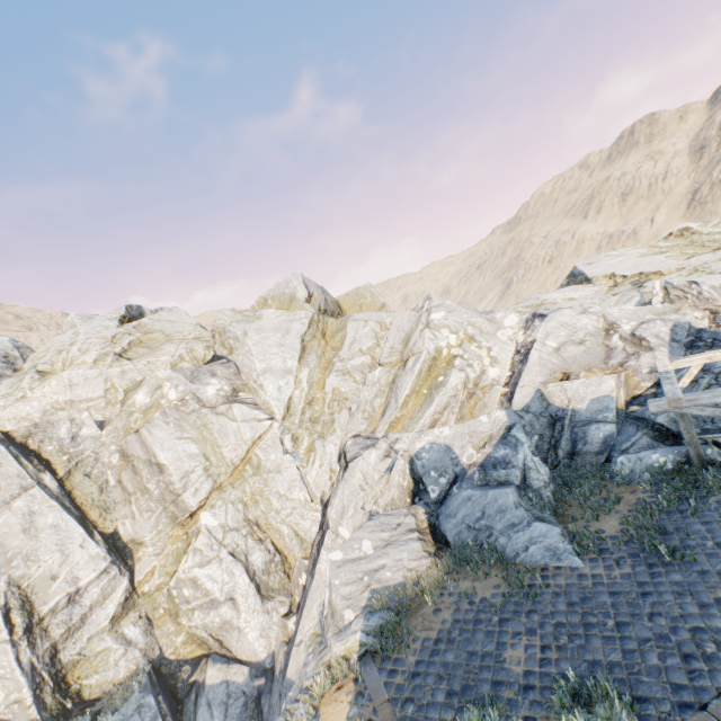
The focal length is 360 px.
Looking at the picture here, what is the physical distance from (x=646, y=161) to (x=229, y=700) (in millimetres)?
109602

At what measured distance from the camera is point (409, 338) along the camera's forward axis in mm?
18156

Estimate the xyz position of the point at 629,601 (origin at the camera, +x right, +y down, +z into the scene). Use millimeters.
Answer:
(4900, 4386, 6574)

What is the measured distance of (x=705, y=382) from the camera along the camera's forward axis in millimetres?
10734

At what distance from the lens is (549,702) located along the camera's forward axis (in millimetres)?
5465

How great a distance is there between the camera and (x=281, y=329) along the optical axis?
21578 millimetres

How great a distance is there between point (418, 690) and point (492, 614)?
2.05 metres

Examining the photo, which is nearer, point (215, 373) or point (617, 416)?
point (617, 416)

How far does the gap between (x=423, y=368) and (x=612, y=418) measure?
7.02 metres

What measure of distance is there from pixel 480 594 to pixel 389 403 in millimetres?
9181

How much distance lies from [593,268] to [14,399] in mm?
34961

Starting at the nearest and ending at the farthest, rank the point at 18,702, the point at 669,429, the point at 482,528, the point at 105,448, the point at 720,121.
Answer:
the point at 482,528 → the point at 669,429 → the point at 18,702 → the point at 105,448 → the point at 720,121

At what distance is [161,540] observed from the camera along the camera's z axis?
1738 centimetres

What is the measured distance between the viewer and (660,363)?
8938 mm

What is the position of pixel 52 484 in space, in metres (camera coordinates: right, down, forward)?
(-15.17, 6.13, 17.75)

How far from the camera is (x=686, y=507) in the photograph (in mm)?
8273

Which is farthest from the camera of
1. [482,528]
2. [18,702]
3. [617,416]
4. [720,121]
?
[720,121]

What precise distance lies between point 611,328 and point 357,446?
11.5m

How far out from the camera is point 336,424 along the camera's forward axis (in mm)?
18406

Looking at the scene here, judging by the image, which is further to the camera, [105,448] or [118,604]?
[105,448]

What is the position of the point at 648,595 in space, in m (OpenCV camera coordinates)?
(5.23, 4.27, 6.55)

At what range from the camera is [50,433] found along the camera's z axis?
19.3 m

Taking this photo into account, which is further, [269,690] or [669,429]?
[269,690]
